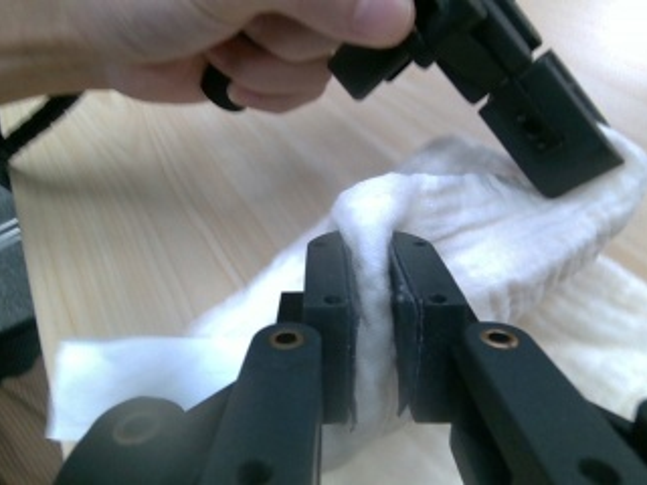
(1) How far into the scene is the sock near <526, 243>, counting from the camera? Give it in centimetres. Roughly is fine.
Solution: approximately 13 centimeters
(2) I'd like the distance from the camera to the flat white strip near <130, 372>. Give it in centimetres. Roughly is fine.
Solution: approximately 17 centimeters
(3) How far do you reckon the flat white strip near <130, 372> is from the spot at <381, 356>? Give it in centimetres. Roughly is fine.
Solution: approximately 12 centimeters
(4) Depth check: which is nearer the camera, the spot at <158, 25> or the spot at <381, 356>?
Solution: the spot at <381, 356>
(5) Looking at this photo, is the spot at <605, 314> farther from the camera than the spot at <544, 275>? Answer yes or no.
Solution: yes
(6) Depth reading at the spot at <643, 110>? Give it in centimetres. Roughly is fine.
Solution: approximately 23 centimeters
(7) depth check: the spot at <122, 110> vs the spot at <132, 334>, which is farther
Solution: the spot at <122, 110>
